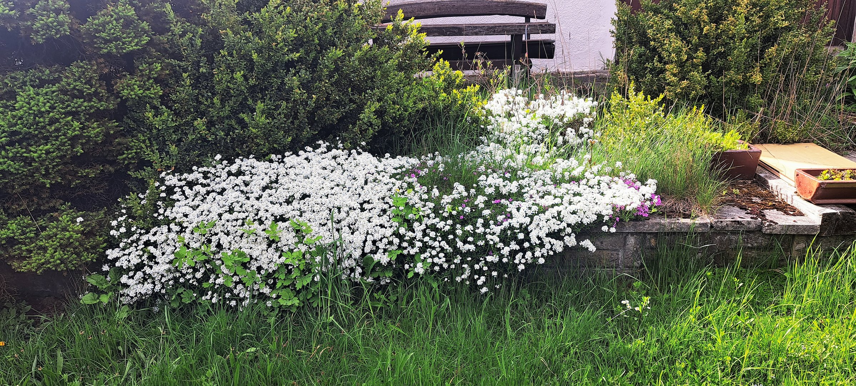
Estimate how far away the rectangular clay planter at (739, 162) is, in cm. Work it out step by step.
Edges: (711, 160), (759, 160)
Physical size ≈ 33.0 cm
Size in the image = 759 − 711 = 48 px
Focal length ≈ 480 px
Distance from the camera = focal length × physical size ÷ size in the image = 480 × 33.0 ÷ 48 = 330.0 cm
